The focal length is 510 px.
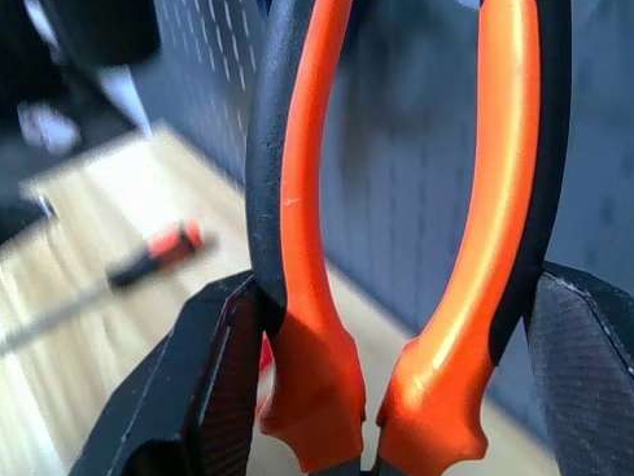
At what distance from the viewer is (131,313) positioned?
0.440m

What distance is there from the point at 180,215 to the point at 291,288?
45.0 cm

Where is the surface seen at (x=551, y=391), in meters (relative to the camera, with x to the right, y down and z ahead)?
(0.039, 0.026, 0.083)

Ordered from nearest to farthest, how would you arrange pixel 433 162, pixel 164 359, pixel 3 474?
pixel 164 359 → pixel 433 162 → pixel 3 474

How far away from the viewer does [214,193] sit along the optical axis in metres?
0.538

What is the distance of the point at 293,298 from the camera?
0.290 feet

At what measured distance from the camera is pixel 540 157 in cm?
8.1

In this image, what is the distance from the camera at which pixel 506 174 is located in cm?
8.1

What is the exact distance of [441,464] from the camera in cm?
8.9

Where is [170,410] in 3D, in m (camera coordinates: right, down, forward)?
(-0.018, 0.021, 0.063)

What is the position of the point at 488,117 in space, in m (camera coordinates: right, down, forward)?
(0.029, -0.020, 0.085)

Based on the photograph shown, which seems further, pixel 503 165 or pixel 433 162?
pixel 433 162

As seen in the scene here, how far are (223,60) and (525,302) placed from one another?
1.312ft

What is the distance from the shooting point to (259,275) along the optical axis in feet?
0.293

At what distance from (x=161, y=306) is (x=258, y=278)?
0.375 metres

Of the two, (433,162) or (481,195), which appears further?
(433,162)

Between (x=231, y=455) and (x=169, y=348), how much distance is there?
0.018 m

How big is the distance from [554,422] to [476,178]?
0.140ft

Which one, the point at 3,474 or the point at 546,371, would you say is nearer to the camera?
the point at 546,371

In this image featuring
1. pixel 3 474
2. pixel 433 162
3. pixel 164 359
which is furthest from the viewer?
pixel 3 474

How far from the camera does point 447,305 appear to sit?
88 millimetres

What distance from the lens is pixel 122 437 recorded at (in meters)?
0.062

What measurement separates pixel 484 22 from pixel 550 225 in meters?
0.036
